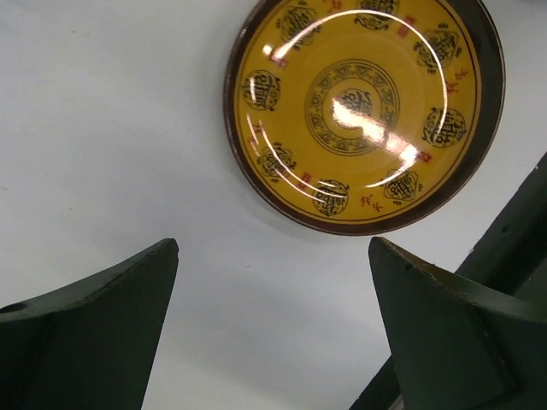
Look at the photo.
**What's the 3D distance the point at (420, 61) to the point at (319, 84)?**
2 in

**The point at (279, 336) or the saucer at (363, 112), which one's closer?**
The saucer at (363, 112)

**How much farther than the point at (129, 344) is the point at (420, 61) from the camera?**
3 in

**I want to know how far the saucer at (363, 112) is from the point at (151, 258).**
5 in

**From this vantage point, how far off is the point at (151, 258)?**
5 in

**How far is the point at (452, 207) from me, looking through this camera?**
8 in

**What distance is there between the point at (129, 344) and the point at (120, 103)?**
6 in

